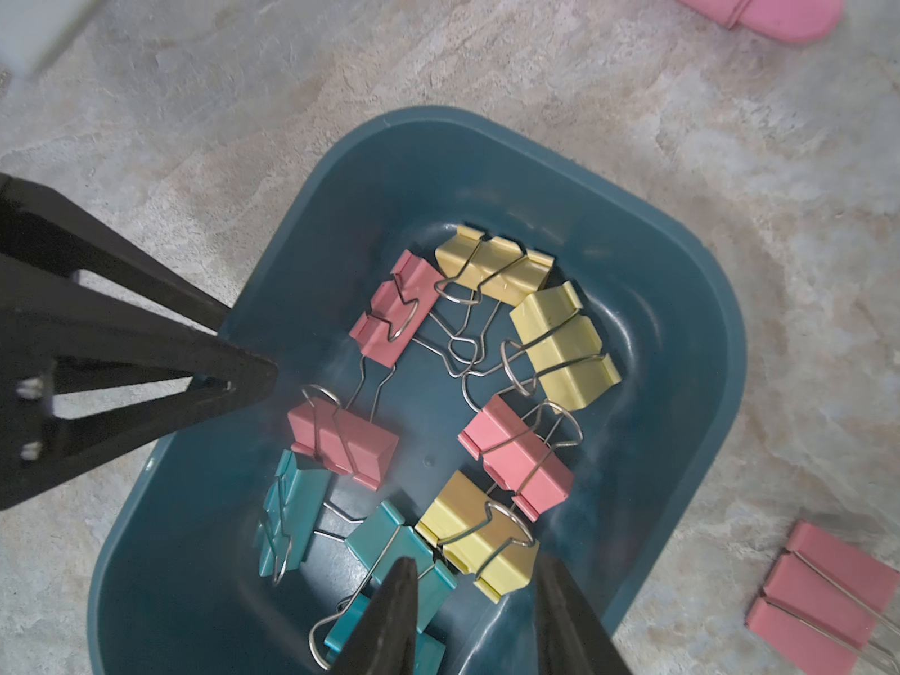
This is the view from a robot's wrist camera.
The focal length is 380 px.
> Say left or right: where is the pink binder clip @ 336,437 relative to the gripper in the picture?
left
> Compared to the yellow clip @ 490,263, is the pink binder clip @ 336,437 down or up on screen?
down
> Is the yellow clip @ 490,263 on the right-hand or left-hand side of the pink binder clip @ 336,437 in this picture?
right
